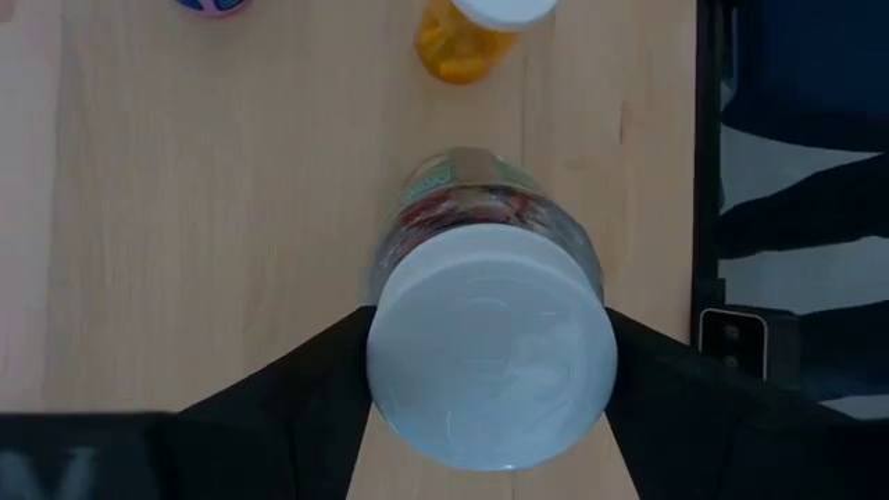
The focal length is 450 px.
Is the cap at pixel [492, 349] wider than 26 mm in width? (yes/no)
Yes.
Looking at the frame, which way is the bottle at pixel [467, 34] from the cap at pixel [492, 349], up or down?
Up.
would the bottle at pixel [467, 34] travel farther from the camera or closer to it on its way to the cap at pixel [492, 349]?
Closer.
